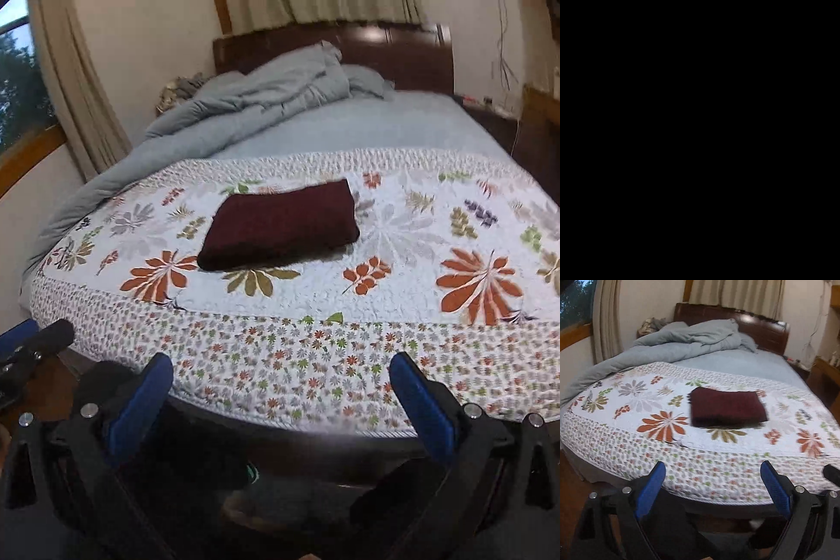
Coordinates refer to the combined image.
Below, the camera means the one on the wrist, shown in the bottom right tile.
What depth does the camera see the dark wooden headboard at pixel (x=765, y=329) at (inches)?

58.6 inches

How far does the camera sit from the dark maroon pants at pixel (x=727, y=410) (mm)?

484 millimeters

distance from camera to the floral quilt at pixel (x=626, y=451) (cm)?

34.3 centimeters

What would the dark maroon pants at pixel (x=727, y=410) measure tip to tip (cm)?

30.1 centimeters

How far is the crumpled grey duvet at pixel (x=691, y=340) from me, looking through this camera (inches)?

40.1 inches

